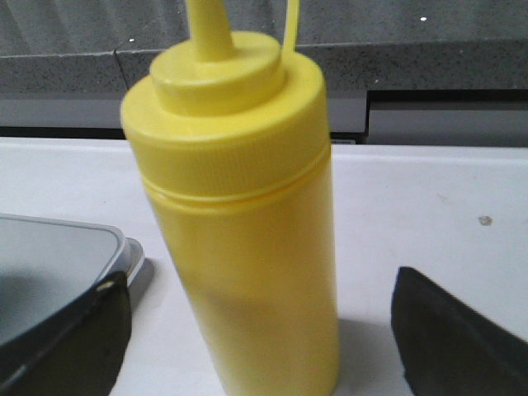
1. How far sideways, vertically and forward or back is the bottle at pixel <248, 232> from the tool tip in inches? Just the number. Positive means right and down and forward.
[-0.2, -0.8, 0.0]
